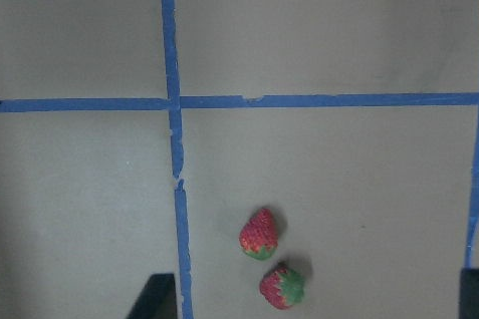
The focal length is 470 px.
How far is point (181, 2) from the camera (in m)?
0.347
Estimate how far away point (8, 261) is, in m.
0.395
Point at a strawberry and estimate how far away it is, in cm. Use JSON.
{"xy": [259, 237], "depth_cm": 36.3}
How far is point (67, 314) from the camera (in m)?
0.406
